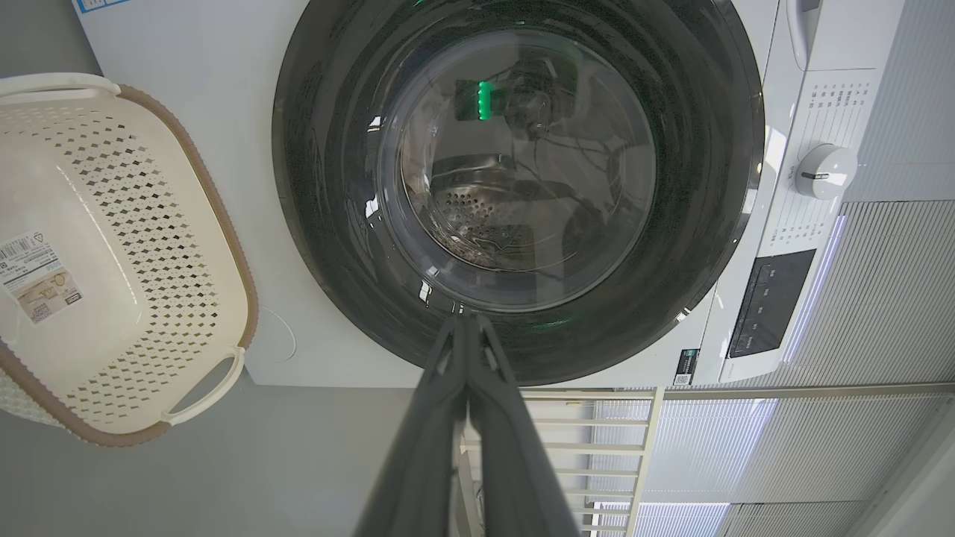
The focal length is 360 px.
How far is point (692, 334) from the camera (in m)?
0.412
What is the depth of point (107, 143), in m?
0.336
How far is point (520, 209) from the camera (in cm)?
41.2
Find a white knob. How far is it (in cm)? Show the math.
Location: (827, 166)
Opposite edges: (799, 164), (852, 178)
Size in the image = √((852 − 799)² + (178 − 164)²) = 55 px
Real size ≈ 4.8 cm
Depth = focal length × real size ÷ size in the image = 360 × 4.8 ÷ 55 = 31.4 cm
